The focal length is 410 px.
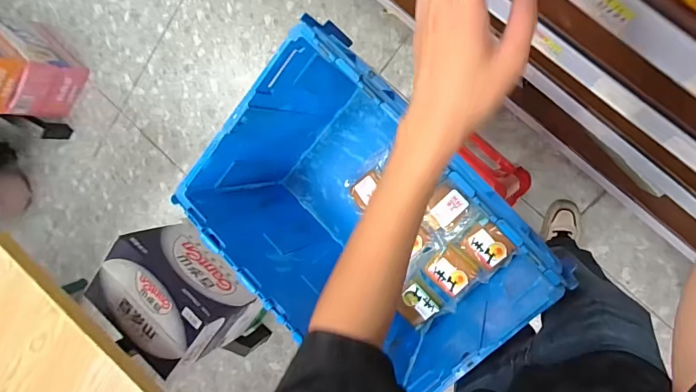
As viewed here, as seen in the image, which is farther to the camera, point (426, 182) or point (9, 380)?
point (9, 380)

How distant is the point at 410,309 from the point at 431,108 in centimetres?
70.5

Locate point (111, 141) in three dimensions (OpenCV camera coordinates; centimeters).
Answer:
(-102.2, -23.5, 196.5)

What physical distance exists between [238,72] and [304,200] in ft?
2.770

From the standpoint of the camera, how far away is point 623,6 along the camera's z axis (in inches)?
13.62

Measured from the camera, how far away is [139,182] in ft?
6.281

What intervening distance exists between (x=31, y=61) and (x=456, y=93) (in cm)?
203.5

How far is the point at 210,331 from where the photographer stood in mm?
1243

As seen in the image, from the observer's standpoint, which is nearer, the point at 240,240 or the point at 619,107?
the point at 619,107

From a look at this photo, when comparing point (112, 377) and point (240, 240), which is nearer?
point (240, 240)

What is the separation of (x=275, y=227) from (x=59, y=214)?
159.4 cm

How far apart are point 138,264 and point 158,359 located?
0.281 m

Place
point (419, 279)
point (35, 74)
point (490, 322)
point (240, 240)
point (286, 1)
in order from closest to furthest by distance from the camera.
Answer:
point (490, 322) → point (240, 240) → point (419, 279) → point (286, 1) → point (35, 74)

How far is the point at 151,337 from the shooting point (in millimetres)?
1239

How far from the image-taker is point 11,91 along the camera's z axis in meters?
1.784

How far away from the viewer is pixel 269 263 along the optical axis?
826 millimetres

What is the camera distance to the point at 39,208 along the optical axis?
6.949 feet

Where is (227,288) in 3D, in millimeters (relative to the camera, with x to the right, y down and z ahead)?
(-374, 298, 1358)

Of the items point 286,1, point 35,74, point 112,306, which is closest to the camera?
point 112,306

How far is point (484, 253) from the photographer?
0.843 meters

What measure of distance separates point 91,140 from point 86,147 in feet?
0.236

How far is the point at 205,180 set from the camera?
2.708 feet

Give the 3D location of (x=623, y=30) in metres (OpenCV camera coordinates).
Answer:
(0.261, -0.156, 0.362)
